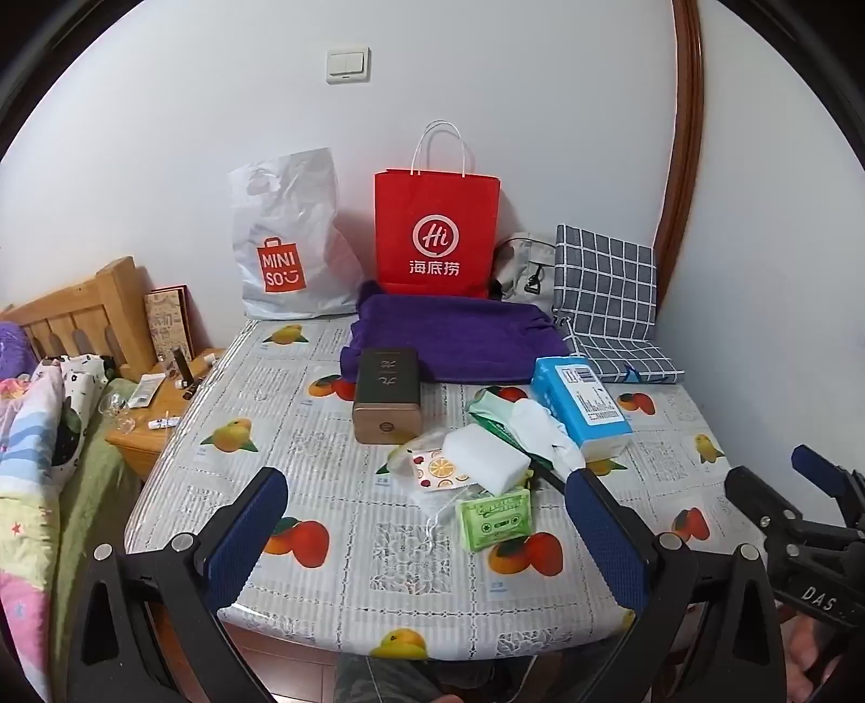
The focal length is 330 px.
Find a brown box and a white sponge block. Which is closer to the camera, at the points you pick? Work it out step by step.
Brown box: at (385, 413), depth ~ 37.7 cm
White sponge block: at (491, 462), depth ~ 31.0 cm
Compare the depths: 31.0 < 37.7
Answer: white sponge block
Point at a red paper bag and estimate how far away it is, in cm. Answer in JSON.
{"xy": [433, 218], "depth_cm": 56.1}
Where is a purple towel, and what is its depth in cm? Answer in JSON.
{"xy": [466, 340], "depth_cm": 59.1}
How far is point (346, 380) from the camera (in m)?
0.490
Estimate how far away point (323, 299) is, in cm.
58.8
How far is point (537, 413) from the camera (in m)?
0.398
